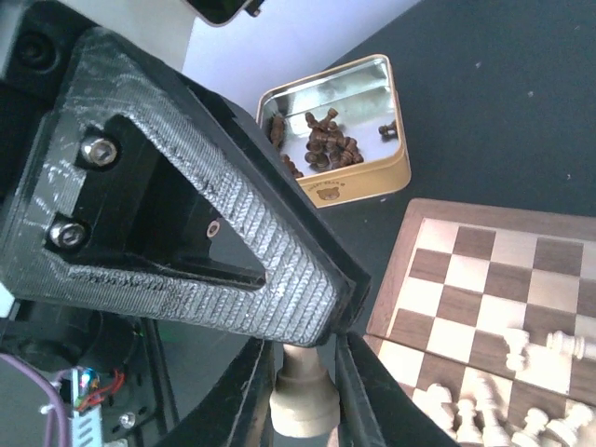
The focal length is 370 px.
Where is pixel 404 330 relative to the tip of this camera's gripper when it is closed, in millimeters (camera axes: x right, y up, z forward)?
(89, -55, 207)

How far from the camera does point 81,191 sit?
8.3cm

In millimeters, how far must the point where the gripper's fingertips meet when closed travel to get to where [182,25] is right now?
104

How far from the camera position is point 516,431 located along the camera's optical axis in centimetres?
23.9

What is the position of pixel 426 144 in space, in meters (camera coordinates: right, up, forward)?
(0.155, 0.094, 0.427)

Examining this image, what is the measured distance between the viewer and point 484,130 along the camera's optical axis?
404mm

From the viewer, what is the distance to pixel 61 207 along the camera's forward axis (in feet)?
0.272

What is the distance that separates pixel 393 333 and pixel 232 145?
10.58 inches

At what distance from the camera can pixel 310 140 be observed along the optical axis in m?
0.486

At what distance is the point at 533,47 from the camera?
0.442 meters

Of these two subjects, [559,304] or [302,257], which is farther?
[559,304]

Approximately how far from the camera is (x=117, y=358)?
404 mm

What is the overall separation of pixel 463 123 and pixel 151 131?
42.5 centimetres

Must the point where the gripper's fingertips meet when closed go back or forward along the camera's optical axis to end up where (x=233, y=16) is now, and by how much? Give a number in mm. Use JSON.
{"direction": "forward", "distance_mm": 26}

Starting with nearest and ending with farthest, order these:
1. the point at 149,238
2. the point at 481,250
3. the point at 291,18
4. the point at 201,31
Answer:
the point at 149,238
the point at 481,250
the point at 201,31
the point at 291,18

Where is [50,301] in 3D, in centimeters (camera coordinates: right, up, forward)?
(-5.7, -1.8, 8.5)

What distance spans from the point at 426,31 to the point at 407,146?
232mm

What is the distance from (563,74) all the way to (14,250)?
0.514 m

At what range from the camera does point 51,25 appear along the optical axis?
74 mm

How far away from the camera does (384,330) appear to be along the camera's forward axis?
309mm

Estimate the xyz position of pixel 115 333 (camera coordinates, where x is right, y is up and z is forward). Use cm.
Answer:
(-19.8, -12.1, 40.0)

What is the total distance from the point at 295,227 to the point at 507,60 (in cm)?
50.0

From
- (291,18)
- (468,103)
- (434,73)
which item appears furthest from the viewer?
(291,18)

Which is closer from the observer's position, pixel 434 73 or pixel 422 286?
pixel 422 286

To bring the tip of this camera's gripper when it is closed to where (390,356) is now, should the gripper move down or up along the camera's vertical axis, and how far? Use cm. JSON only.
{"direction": "down", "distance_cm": 7.4}

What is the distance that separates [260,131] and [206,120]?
0.131 feet

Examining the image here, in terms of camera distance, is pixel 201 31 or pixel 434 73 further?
pixel 201 31
